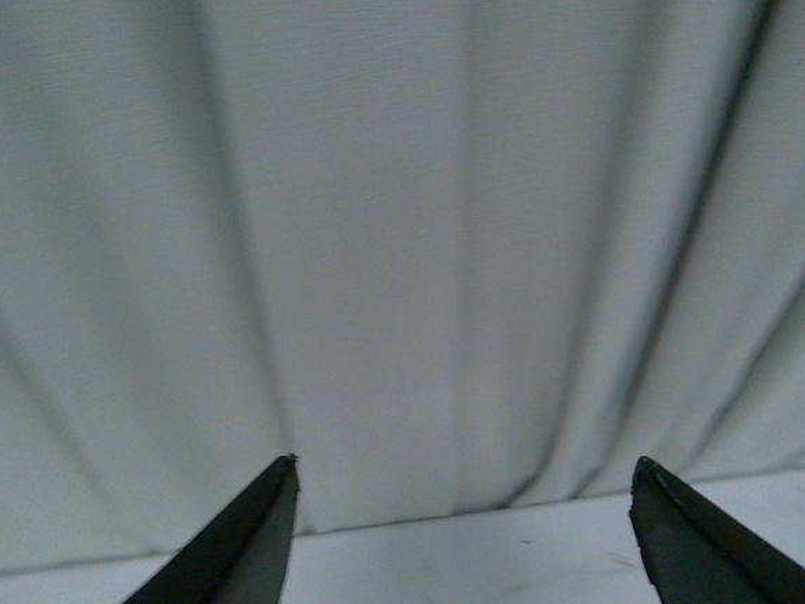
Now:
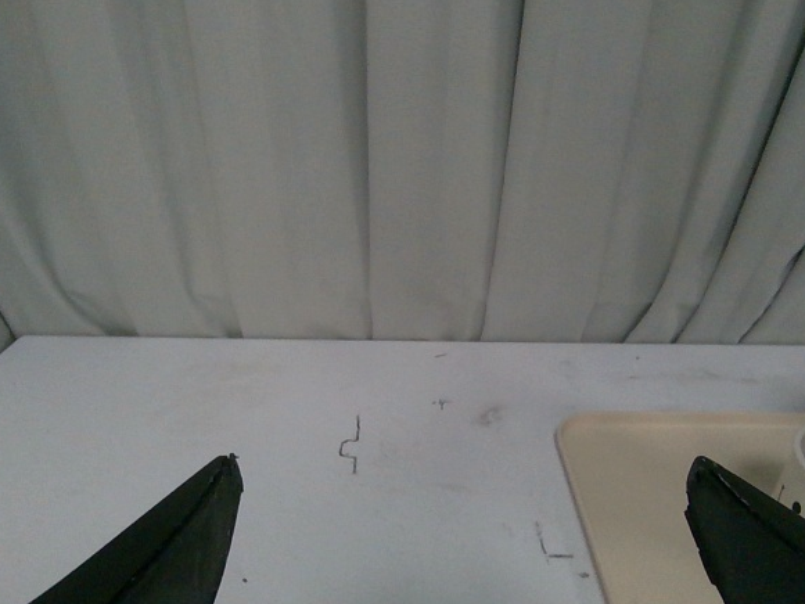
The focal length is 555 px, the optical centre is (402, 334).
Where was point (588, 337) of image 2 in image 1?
[458, 513]
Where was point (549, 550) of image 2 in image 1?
out of view
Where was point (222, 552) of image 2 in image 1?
on the gripper
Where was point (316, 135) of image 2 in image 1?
out of view
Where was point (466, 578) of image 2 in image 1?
out of view
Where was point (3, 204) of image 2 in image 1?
out of view
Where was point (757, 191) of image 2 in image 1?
[670, 344]
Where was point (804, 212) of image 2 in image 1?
[738, 357]
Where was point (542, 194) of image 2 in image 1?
[338, 390]
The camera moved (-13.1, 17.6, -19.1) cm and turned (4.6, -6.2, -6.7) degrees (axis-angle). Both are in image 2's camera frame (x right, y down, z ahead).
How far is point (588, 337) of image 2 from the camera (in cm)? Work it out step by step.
In image 1: (458, 513)
Lens distortion: small
With the camera's turn undone = (458, 513) rotated by (-4.6, 6.2, 6.7) degrees = (497, 576)
Disparity in y = 576 − 337 = 239 px
Pixels from centre = 576 − 334 = 242 px
Depth = (focal length × move down − pixels from centre × move ahead) / disparity = (555 × 17.6 − 242 × (-19.1)) / 239 = (9768 − (-4622.2)) / 239 = 14390.2 / 239 = 60.2 cm
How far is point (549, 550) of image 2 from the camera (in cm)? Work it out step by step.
In image 1: out of view, so can't triangulate
Estimated depth ≈ 38.0 cm
